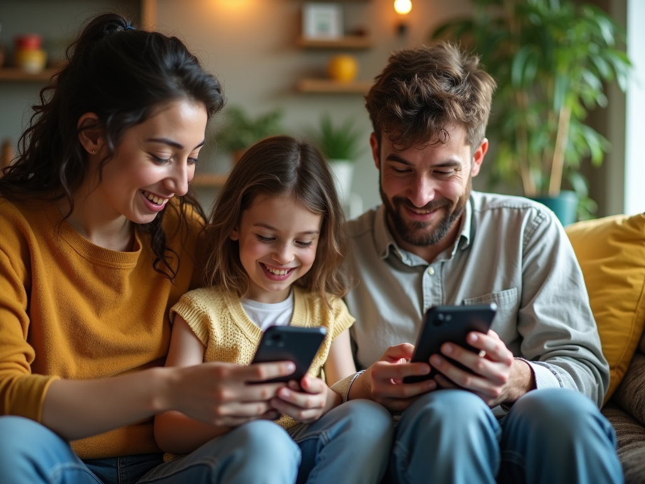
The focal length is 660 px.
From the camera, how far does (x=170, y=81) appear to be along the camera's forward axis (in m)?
1.31

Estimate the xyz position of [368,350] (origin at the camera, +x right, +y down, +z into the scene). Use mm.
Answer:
(116, 271, 1658)

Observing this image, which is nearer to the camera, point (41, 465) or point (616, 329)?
point (41, 465)

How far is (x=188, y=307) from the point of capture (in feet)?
4.80

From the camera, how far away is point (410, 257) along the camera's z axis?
1690mm

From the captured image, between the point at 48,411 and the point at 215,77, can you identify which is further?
the point at 215,77

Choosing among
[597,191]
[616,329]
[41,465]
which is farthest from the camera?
[597,191]

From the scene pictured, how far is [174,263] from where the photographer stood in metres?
1.54

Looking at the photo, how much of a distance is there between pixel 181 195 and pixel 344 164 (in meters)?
2.70

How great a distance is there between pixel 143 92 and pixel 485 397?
88 centimetres

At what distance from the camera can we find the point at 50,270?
1.36 meters

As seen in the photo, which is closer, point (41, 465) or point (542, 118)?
point (41, 465)

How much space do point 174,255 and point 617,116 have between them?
2.88 m

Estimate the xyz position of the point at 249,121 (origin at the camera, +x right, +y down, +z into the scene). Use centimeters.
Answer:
(-45, -75, 415)

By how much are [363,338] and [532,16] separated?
2.22 metres

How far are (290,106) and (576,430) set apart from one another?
137 inches

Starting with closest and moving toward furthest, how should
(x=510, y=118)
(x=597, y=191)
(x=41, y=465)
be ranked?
(x=41, y=465) < (x=510, y=118) < (x=597, y=191)

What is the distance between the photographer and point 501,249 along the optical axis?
5.43 feet

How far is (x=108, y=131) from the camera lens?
1273mm

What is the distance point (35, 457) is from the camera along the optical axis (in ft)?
3.47

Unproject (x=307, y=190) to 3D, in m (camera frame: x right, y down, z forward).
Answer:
(-0.03, -0.12, 1.51)

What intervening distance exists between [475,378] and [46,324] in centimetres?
85

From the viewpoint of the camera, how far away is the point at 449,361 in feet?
4.09
